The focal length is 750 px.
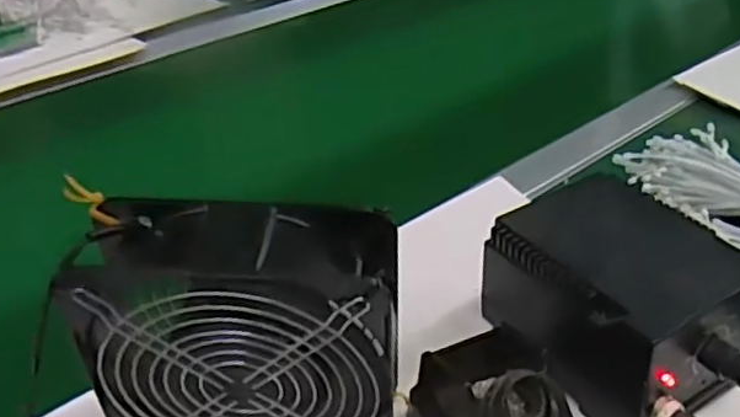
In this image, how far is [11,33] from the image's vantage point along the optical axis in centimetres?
85.7

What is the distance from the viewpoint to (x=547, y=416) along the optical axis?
0.37 metres

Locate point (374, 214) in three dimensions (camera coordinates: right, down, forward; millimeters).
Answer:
(2, 3, 371)

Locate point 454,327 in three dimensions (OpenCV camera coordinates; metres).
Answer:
(0.057, 0.080, 0.503)

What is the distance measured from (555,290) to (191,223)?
21.1 centimetres

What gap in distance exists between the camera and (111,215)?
14.89 inches

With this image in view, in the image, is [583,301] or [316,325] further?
[583,301]

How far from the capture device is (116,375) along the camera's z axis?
0.38 meters

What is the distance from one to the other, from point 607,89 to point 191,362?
49.08 inches

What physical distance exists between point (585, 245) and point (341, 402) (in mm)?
172

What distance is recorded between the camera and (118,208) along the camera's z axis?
0.38 m

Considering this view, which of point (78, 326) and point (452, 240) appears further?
point (452, 240)

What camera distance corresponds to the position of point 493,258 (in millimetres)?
477

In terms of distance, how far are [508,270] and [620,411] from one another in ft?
0.35

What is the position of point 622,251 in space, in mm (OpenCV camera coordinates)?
(150, 26, 438)

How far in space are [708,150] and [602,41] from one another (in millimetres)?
886

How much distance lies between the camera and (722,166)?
560mm

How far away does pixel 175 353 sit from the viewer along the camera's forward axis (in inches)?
14.39

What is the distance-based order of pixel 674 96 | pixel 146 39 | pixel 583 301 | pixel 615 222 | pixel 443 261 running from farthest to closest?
pixel 146 39 > pixel 674 96 > pixel 443 261 > pixel 615 222 > pixel 583 301

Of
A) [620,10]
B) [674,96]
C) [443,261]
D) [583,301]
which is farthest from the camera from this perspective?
[620,10]

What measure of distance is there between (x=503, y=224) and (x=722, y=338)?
0.14 m

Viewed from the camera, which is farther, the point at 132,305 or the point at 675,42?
the point at 675,42

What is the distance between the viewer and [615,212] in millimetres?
476
